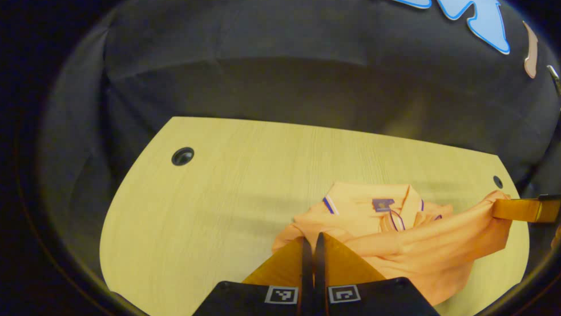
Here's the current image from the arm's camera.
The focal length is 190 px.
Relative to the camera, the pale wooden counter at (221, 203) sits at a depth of 29.9 centimetres.
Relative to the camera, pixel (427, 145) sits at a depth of 38.7 centimetres.
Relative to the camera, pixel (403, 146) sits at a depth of 38.8 centimetres.
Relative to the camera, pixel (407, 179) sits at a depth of 31.5 centimetres.
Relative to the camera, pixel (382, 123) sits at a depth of 38.8 centimetres.
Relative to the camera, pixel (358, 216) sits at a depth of 25.7 centimetres.
